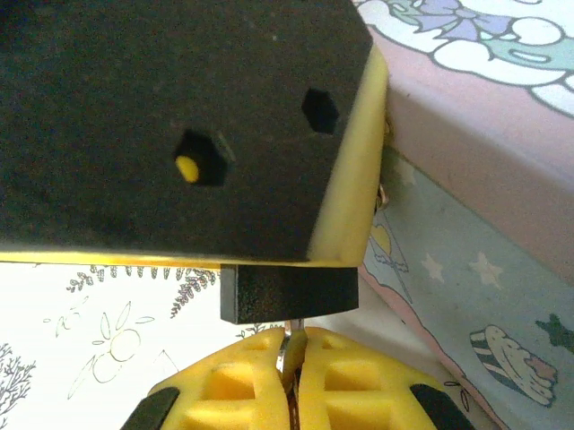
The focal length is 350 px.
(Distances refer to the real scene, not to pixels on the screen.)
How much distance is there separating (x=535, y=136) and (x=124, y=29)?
0.157ft

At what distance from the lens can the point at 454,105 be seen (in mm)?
49

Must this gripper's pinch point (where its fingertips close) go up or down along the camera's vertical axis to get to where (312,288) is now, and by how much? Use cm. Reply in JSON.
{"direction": "up", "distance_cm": 2.1}

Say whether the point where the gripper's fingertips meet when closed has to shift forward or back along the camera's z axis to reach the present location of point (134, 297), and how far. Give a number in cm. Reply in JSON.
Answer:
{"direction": "forward", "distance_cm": 3.1}

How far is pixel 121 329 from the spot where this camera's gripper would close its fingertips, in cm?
6.3

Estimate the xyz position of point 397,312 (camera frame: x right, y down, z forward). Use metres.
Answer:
(0.033, 0.030, 0.107)

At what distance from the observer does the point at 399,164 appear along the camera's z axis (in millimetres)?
65

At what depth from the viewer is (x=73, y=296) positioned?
0.128 meters

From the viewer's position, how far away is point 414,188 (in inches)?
2.57

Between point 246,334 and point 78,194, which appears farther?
point 246,334

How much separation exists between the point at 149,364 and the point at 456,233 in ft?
0.321

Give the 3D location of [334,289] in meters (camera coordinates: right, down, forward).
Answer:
(0.009, 0.015, 0.071)

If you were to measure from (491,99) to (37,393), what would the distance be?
0.141 metres

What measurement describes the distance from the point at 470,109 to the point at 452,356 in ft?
0.221

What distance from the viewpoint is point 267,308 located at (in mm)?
63

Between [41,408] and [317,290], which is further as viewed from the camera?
[41,408]

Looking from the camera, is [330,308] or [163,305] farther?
[163,305]

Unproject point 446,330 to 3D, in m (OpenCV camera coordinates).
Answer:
(0.038, 0.028, 0.085)

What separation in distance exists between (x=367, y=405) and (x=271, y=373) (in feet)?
0.064

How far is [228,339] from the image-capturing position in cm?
11.1

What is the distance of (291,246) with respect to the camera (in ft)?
0.126

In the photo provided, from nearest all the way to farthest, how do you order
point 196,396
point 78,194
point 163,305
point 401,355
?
point 78,194 < point 196,396 < point 401,355 < point 163,305

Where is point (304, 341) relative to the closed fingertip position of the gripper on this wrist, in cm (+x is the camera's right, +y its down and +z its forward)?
(0.2, -0.6, -1.1)

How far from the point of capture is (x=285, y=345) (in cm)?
8.0

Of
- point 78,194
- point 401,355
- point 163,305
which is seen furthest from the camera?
point 163,305

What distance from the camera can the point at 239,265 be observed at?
0.063 metres

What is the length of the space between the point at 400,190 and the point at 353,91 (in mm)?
28
